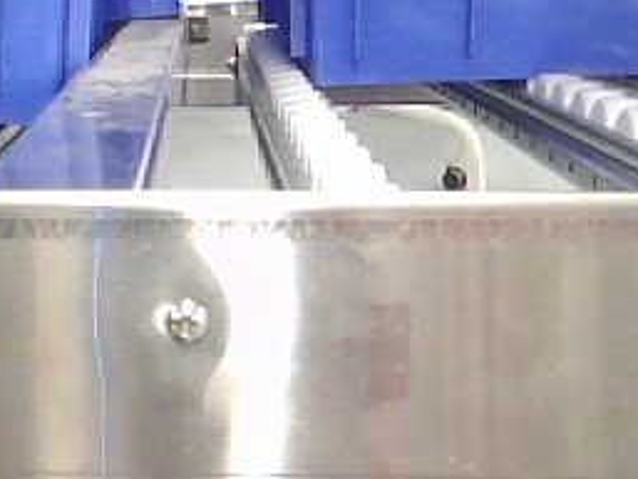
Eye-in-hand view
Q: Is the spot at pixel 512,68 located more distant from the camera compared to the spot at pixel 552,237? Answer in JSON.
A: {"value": true}
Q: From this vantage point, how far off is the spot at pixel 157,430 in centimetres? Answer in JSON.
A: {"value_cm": 25.5}
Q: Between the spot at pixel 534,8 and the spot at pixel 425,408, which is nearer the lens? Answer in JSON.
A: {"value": "spot at pixel 425,408"}
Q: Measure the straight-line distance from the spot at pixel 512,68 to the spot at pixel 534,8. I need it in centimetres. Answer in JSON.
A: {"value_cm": 3.6}
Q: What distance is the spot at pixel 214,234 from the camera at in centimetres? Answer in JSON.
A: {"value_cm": 24.7}
